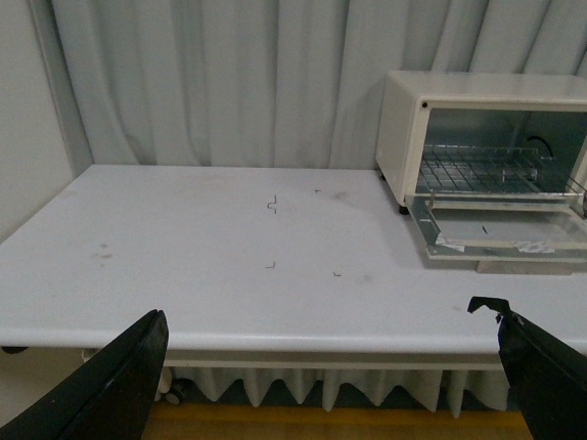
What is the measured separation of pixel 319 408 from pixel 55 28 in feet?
3.08

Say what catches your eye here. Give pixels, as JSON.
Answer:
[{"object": "wall", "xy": [7, 110]}]

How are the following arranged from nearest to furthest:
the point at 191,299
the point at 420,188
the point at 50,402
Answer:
the point at 50,402 < the point at 191,299 < the point at 420,188

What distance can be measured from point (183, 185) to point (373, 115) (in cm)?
38.3

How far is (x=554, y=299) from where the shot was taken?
0.51 meters

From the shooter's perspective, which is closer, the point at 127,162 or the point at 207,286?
the point at 207,286

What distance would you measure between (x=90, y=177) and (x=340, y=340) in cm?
61.0

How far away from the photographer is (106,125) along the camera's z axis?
78.4 centimetres

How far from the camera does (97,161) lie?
823 millimetres

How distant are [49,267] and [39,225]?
127 millimetres

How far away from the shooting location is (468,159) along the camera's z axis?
76.5 cm

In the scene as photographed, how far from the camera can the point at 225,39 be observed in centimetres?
71.4

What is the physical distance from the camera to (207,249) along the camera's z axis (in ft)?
1.90

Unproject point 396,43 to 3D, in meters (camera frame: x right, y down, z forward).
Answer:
(0.179, -0.307, 0.715)

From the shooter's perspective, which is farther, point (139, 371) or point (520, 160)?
point (520, 160)

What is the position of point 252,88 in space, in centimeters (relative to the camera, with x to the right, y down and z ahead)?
(-7.7, -24.4, 76.0)

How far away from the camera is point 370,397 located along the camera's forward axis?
0.93m

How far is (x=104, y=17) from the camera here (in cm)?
69.7
